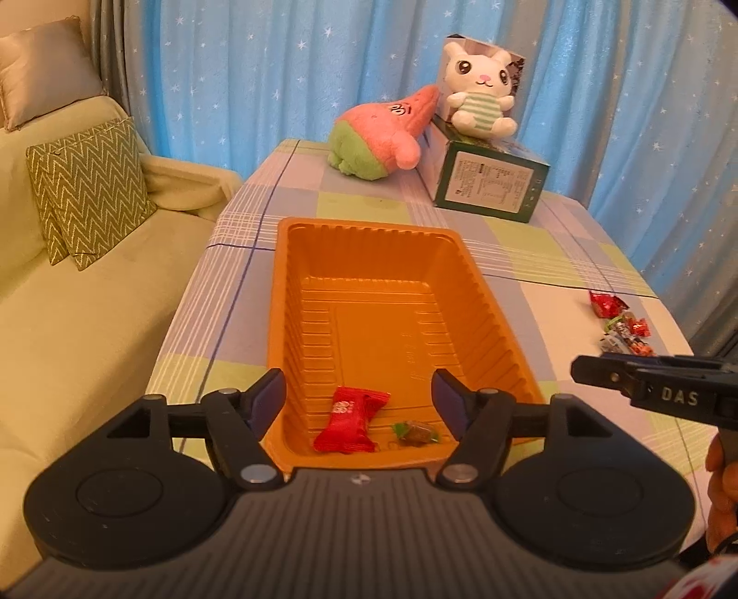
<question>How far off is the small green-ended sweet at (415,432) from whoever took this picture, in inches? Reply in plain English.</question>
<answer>From where the picture was taken, the small green-ended sweet at (415,432) is about 10 in away.</answer>
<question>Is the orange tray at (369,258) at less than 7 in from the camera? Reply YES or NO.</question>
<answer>NO</answer>
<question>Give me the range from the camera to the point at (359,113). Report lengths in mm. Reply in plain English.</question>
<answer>From the lens, the point at (359,113) is about 573 mm away.</answer>
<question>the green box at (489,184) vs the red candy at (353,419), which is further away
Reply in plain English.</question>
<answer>Of the green box at (489,184) and the red candy at (353,419), the more remote from the camera is the green box.</answer>
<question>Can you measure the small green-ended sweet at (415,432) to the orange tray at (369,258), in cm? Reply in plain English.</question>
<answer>Going straight from the small green-ended sweet at (415,432) to the orange tray at (369,258) covers 21 cm.</answer>
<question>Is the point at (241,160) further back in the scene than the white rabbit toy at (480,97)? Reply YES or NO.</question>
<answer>YES</answer>
